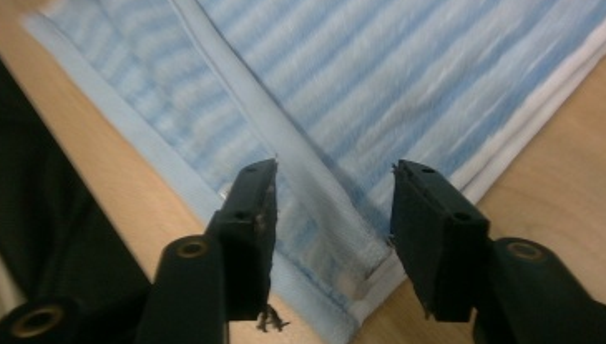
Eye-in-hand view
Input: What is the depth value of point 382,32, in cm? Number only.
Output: 17.4
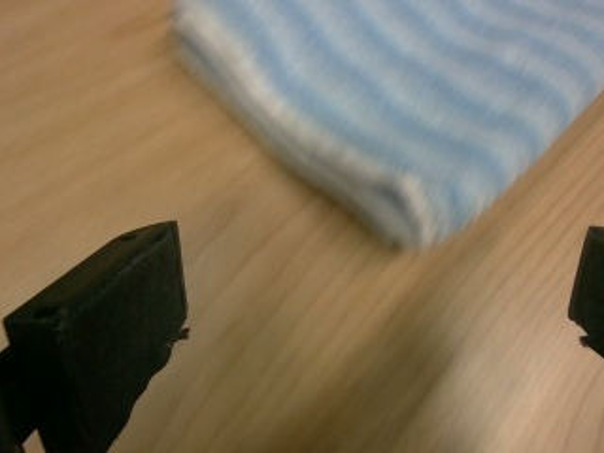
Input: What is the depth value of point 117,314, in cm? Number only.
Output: 6.9
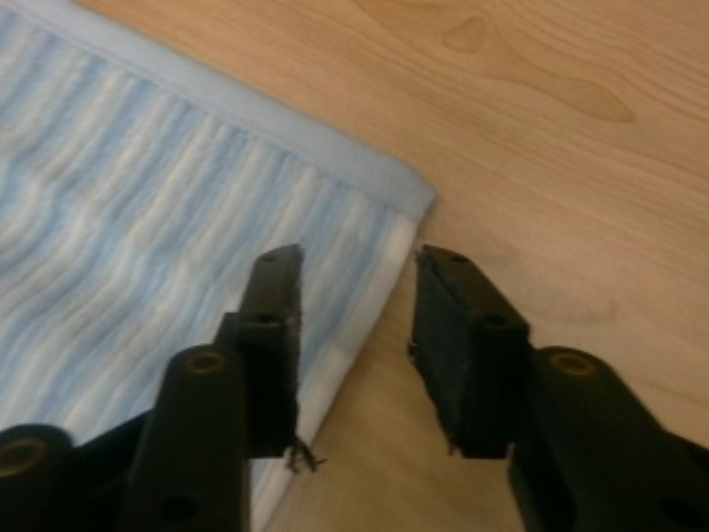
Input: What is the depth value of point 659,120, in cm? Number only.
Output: 15.9
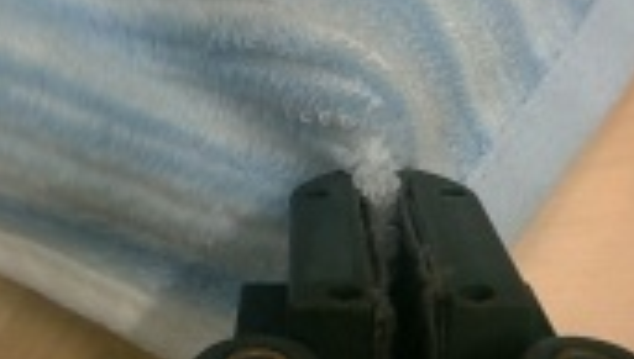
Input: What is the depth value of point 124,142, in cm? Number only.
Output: 12.3
